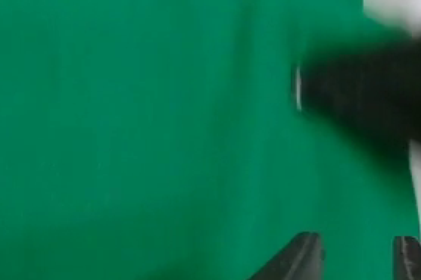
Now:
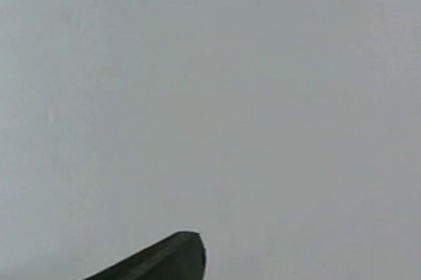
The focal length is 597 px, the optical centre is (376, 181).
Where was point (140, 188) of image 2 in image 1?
out of view
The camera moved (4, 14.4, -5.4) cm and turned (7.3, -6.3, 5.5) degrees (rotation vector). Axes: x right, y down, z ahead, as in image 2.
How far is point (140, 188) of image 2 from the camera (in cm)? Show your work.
In image 1: out of view, so can't triangulate
Estimated depth ≈ 24.9 cm
